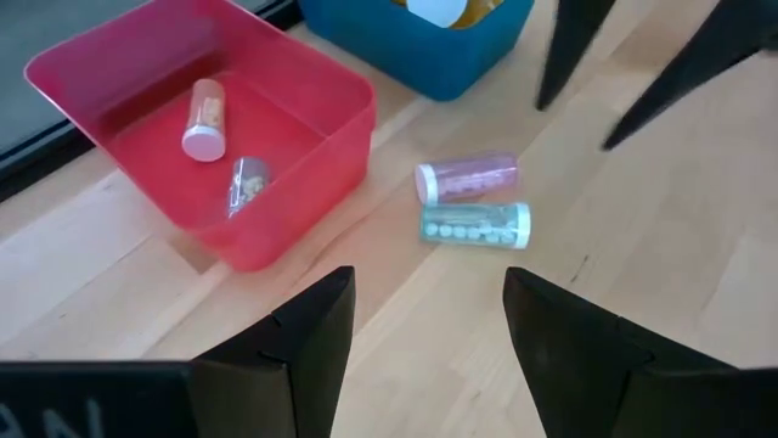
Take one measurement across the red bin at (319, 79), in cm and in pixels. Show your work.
Physical span ≈ 14.4 cm
Edge pixels: (135, 183), (283, 31)
Span in the image = √((283 - 135)² + (183 - 31)²) = 212 px
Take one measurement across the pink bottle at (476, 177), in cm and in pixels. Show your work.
Physical span ≈ 6.6 cm
Edge pixels: (416, 186), (517, 171)
Span in the image = √((517 - 416)² + (186 - 171)²) = 102 px
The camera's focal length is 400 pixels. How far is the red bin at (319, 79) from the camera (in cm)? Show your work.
Depth = focal length × physical span / span in the image = 400 × 14.4 / 212 = 27.2 cm
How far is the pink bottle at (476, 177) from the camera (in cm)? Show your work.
Depth = focal length × physical span / span in the image = 400 × 6.6 / 102 = 25.9 cm
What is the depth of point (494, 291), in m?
0.23
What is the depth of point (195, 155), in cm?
27.1
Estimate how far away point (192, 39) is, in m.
0.29
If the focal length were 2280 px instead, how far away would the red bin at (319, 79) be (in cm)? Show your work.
Depth = focal length × physical span / span in the image = 2280 × 14.4 / 212 = 154.9 cm
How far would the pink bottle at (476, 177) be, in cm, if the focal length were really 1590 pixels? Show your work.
Depth = focal length × physical span / span in the image = 1590 × 6.6 / 102 = 102.9 cm
